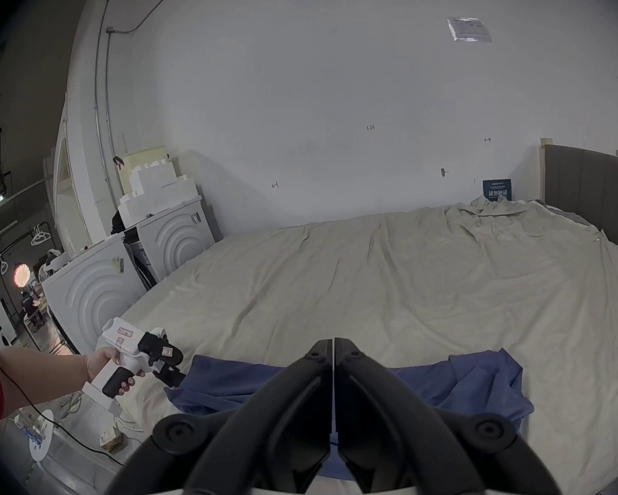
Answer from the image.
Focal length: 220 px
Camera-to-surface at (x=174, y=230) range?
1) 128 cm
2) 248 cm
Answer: 1)
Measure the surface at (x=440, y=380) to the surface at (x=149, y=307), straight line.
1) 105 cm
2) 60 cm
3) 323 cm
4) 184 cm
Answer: 1)
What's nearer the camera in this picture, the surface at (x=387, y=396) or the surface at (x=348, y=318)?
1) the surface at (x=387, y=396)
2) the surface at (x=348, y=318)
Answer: 1)
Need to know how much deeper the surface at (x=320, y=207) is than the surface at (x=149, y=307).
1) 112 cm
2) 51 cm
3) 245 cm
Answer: 2)
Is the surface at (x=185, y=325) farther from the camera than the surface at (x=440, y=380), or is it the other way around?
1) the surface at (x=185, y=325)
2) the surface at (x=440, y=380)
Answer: 1)
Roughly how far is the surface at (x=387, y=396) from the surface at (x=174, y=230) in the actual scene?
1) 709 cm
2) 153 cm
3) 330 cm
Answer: 2)
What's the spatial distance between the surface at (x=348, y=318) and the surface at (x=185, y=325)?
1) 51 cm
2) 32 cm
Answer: 1)
